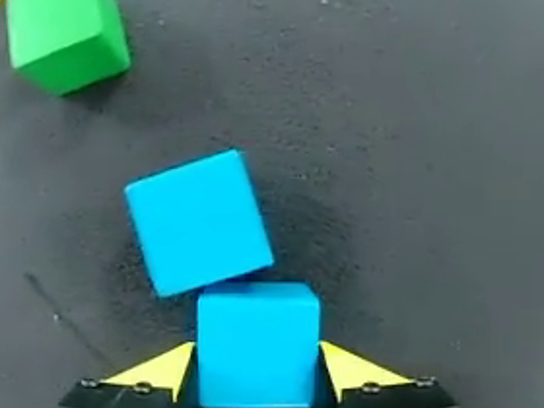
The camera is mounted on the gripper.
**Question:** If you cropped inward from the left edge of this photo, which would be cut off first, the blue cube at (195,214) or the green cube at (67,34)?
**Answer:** the green cube

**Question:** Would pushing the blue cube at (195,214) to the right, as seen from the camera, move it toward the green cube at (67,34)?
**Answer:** no

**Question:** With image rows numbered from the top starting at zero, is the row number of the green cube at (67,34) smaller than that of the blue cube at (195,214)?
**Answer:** yes

